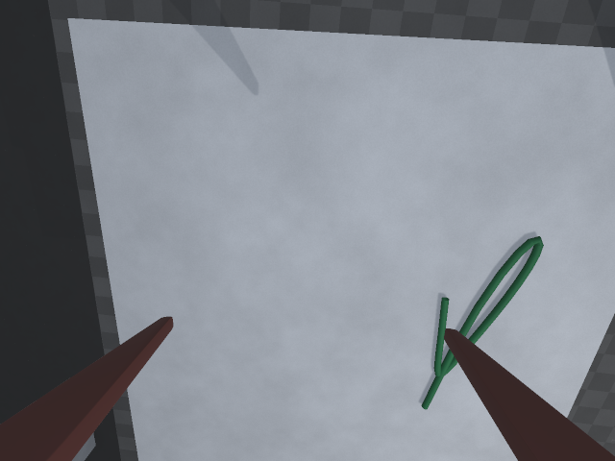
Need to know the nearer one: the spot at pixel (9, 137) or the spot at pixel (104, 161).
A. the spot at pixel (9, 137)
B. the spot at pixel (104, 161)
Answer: B.
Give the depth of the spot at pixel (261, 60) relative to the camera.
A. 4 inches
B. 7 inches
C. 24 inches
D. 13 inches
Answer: B.
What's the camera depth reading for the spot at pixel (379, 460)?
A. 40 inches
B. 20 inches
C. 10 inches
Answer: C.
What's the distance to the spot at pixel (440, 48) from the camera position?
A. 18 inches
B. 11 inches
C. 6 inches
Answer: C.
